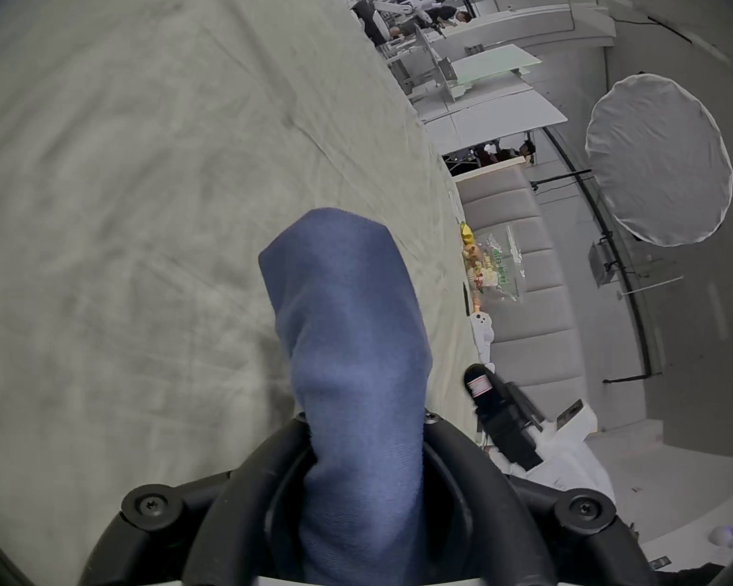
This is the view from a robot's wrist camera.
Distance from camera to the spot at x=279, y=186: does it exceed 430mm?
no
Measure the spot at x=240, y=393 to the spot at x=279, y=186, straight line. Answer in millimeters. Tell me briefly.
From the spot at x=240, y=393 to the spot at x=279, y=186 it is 140mm.
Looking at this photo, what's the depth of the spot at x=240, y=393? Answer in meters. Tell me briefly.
Seen from the camera, the spot at x=240, y=393 lies at a depth of 0.125m.
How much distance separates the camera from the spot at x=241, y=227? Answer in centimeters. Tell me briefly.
The spot at x=241, y=227 appears at a camera distance of 14.5cm.
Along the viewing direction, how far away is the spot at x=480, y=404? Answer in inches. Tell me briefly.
The spot at x=480, y=404 has a depth from the camera of 9.7in.
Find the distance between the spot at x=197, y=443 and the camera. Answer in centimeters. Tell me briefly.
The depth of the spot at x=197, y=443 is 9.7cm.
